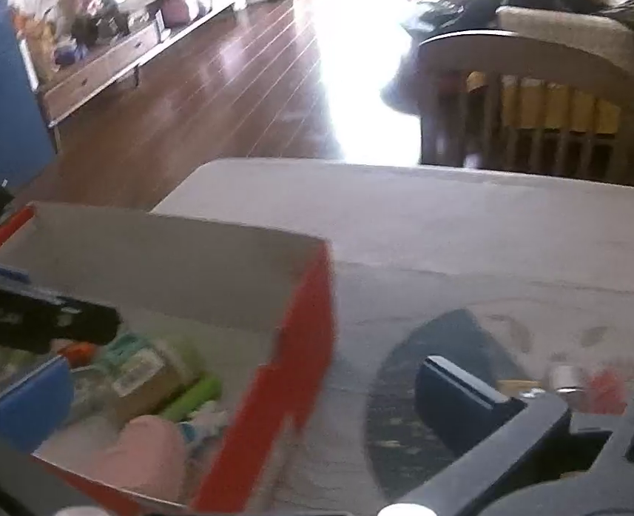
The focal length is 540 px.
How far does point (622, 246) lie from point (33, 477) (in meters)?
0.518

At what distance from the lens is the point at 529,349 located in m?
0.390

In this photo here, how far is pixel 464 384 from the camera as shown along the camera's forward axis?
10.4 centimetres

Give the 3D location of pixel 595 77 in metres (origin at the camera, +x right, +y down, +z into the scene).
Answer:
(0.480, -0.293, 0.797)

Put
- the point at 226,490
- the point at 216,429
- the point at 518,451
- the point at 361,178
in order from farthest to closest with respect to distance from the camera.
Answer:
the point at 361,178 > the point at 216,429 > the point at 226,490 > the point at 518,451

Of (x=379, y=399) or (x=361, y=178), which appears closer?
(x=379, y=399)

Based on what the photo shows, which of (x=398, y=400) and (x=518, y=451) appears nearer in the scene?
(x=518, y=451)

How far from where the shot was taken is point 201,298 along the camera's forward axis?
0.434m

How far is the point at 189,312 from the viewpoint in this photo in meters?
0.445

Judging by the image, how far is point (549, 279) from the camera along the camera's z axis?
437mm

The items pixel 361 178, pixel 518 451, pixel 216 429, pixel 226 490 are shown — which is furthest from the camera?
pixel 361 178

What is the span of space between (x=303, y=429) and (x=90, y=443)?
15.4cm

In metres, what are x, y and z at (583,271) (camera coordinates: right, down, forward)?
(0.236, 0.014, 0.440)

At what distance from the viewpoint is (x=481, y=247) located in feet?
1.555

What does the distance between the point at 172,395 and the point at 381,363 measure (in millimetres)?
153

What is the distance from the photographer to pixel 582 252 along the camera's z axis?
0.457 metres

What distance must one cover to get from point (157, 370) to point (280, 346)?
118 millimetres

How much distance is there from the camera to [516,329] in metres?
0.405

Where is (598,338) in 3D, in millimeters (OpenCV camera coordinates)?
(226, 65, 389)

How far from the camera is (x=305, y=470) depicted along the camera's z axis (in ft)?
1.078

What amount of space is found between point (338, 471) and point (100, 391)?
0.572 feet

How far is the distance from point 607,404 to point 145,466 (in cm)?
30.8
